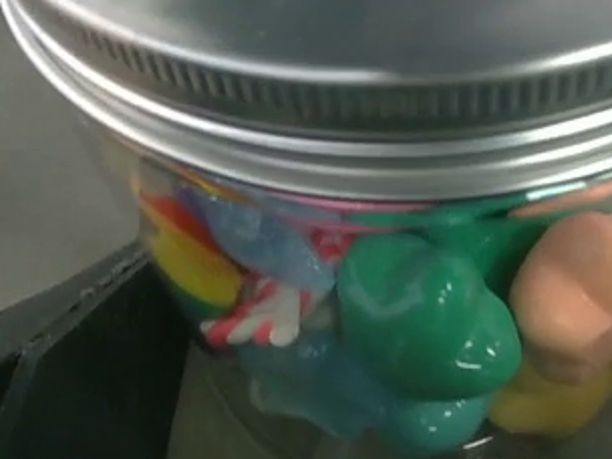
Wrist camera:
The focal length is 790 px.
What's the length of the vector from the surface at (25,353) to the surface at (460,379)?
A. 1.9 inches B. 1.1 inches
A
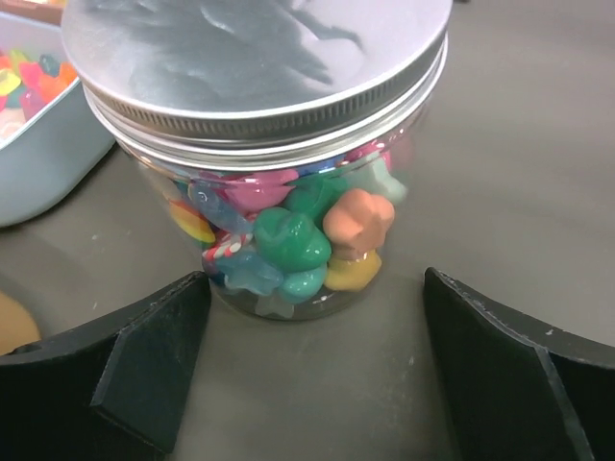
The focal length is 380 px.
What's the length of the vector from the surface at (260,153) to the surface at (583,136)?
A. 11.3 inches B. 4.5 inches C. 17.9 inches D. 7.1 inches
D
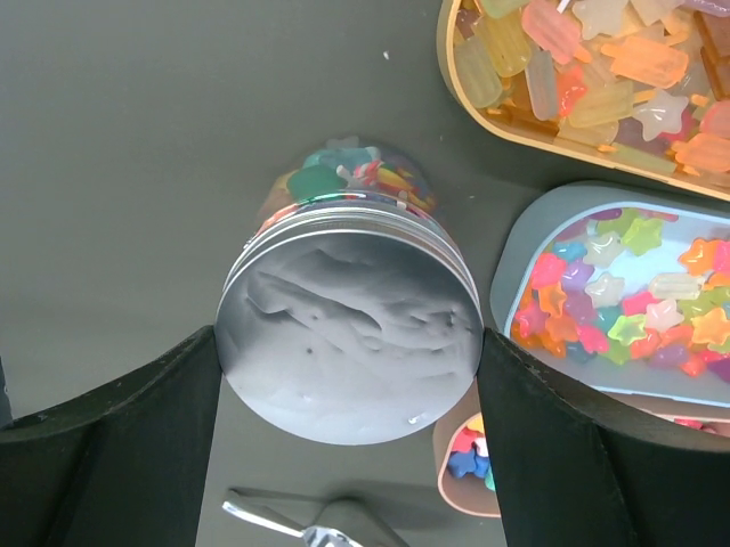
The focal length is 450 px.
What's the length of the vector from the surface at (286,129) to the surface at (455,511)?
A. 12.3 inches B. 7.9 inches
A
